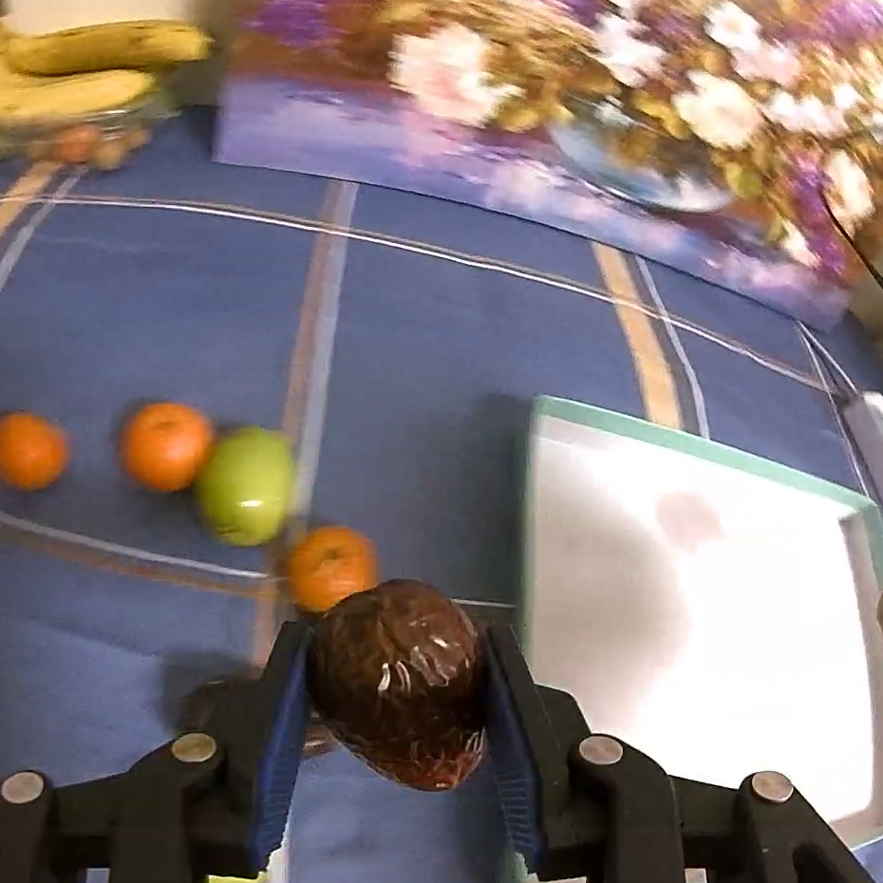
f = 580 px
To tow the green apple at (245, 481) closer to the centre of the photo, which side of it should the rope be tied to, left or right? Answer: right
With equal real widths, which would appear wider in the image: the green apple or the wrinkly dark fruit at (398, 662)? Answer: the wrinkly dark fruit
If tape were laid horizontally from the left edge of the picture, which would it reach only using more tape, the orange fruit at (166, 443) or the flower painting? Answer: the flower painting
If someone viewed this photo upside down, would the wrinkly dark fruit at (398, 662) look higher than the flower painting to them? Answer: yes
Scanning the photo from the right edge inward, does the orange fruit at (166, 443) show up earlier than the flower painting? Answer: no
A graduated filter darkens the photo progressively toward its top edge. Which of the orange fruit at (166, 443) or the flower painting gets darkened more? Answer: the flower painting
